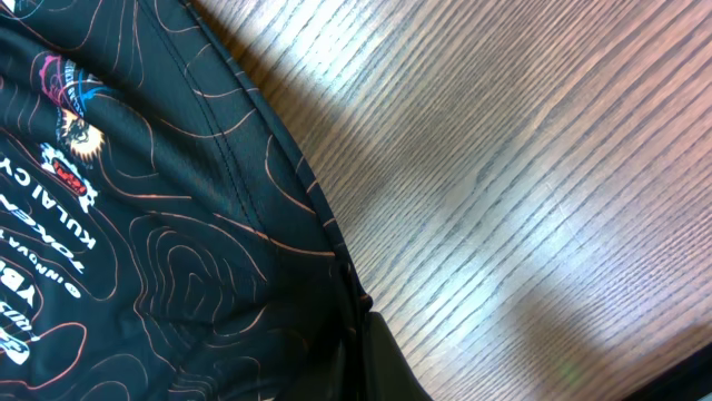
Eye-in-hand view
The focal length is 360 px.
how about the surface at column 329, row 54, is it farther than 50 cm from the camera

Nope.

